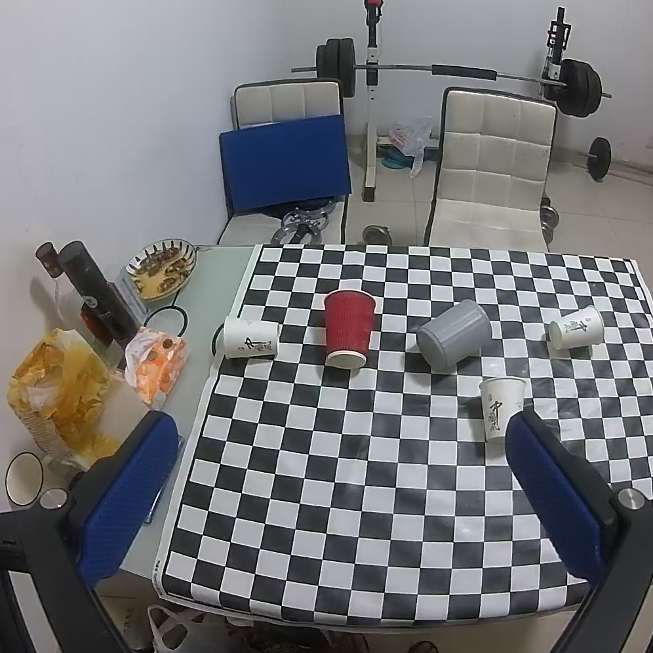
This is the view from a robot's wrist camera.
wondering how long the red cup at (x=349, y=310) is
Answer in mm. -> 131mm
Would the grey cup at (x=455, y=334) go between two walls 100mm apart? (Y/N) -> Y
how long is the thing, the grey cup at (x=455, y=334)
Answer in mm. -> 121mm
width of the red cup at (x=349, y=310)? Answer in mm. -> 76mm
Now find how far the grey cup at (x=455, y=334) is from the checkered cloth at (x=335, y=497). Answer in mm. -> 305mm
